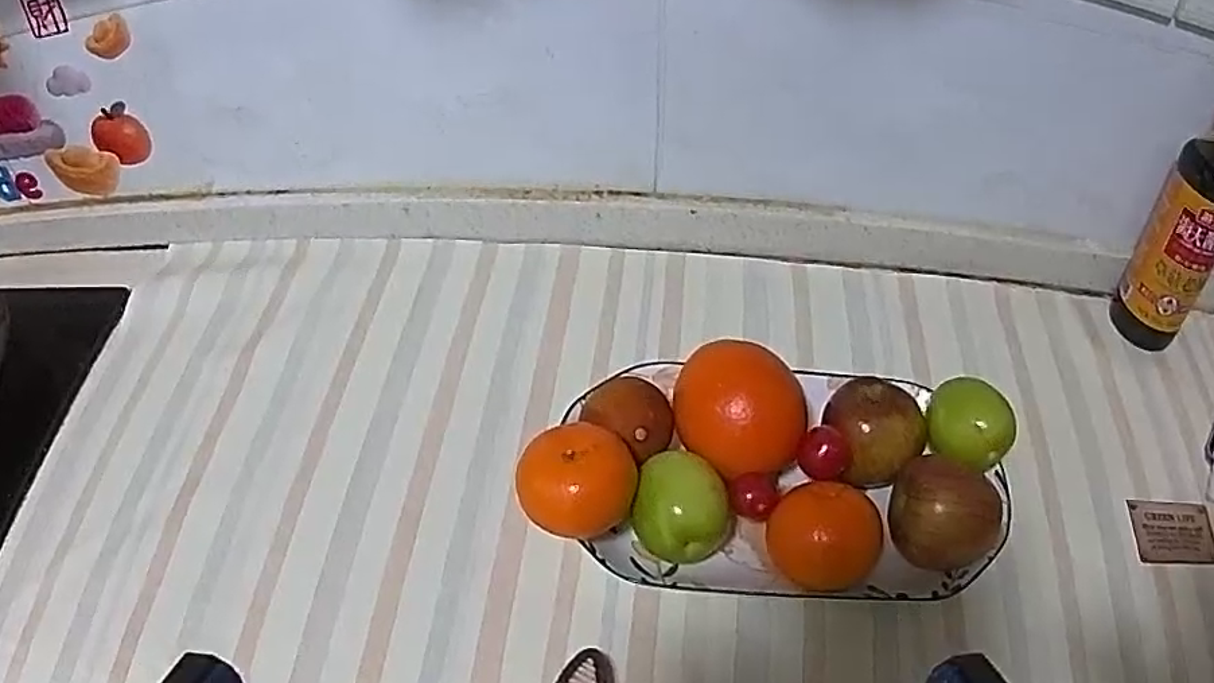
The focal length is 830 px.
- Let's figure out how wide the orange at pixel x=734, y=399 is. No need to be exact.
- About 7 cm
